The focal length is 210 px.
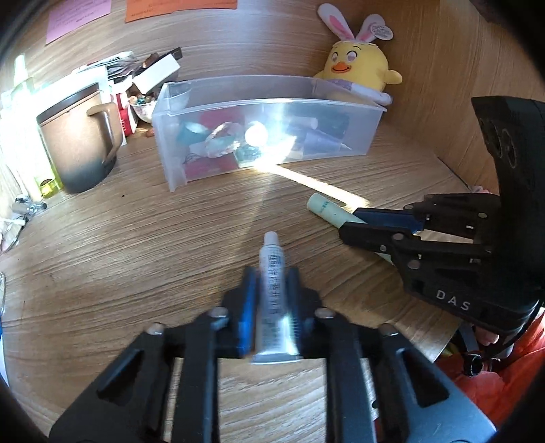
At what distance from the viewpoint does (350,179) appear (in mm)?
216

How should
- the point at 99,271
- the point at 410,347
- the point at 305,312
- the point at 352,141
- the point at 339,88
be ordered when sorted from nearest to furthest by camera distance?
the point at 410,347 → the point at 305,312 → the point at 99,271 → the point at 352,141 → the point at 339,88

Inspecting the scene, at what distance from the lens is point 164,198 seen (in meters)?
0.174

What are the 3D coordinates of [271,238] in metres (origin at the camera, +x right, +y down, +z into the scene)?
(0.000, 0.012, 0.139)

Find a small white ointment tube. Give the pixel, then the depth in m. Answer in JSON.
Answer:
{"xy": [273, 273], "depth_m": 0.117}

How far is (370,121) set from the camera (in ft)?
0.706

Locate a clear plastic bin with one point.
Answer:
[170,160]

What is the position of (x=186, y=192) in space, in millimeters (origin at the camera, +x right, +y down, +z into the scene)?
(-80, -27, 183)

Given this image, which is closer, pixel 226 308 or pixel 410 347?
pixel 410 347

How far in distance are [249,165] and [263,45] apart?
0.321 meters

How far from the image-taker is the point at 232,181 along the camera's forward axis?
0.646 feet

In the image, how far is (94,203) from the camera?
164mm

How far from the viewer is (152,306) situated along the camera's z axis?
0.358 ft

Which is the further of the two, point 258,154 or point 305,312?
point 258,154

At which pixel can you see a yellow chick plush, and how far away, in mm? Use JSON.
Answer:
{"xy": [354, 68], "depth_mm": 299}

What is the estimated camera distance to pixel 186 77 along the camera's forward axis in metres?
0.305

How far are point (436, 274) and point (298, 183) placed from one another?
0.492 feet

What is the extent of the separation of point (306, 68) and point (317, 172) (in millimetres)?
349

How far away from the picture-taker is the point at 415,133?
1.136 ft

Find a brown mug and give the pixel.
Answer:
(78,143)

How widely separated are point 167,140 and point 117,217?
85 millimetres
